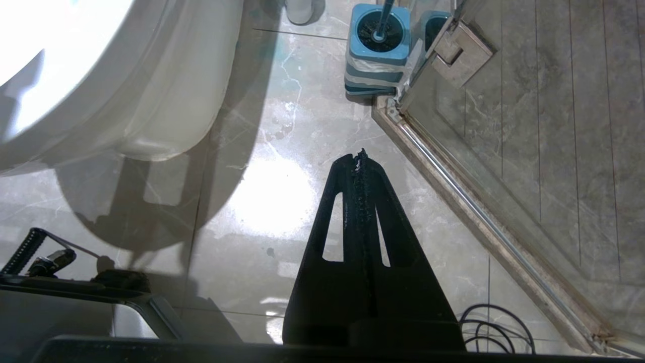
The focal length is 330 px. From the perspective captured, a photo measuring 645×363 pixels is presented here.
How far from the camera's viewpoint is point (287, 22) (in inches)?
28.64

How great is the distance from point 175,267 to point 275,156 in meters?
0.283

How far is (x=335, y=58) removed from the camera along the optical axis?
0.714m

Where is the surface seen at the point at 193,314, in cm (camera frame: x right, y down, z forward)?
(-24.6, 23.8, 59.6)

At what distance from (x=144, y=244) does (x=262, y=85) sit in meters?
0.393

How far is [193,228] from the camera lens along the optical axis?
62.7cm

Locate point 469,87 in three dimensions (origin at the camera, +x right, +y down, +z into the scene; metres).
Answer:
(0.194, -0.132, 0.443)

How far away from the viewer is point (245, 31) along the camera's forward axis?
2.361 ft

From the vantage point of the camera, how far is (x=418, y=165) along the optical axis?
0.644 meters

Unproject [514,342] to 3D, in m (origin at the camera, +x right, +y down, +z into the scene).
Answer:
(0.341, 0.286, 0.593)

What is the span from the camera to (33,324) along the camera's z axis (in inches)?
14.67

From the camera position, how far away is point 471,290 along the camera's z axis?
61.4 cm

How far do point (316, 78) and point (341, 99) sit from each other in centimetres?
7.2

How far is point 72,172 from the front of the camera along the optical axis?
639 millimetres

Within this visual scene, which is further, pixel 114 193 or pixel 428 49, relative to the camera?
pixel 114 193

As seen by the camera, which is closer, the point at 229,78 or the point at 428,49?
the point at 428,49

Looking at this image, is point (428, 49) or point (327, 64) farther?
point (327, 64)

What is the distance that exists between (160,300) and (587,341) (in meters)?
0.680

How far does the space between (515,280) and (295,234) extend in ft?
1.394

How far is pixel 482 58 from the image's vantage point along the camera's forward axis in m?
0.404

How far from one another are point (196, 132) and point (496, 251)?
2.018ft
